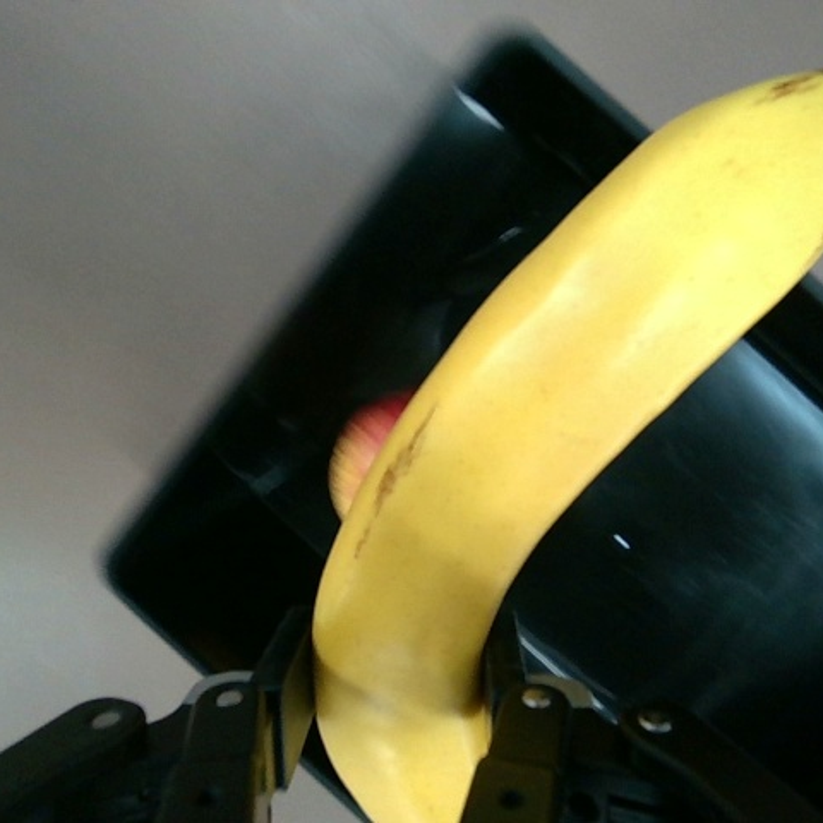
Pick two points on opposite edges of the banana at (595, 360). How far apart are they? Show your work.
Physical span ≈ 16.4 cm
Opposite edges: (334, 764), (779, 77)
Span in pixels = sqrt((779 - 334)^2 + (764 - 77)^2) = 819 px
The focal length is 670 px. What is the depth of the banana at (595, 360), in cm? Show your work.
Distance from the camera = focal length * physical span / span in pixels = 670 * 16.4 / 819 = 13.4 cm
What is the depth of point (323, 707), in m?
0.146
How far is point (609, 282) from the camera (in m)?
0.116
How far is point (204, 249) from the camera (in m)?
0.320
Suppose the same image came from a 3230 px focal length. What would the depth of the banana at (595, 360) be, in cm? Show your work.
Distance from the camera = focal length * physical span / span in pixels = 3230 * 16.4 / 819 = 64.7 cm
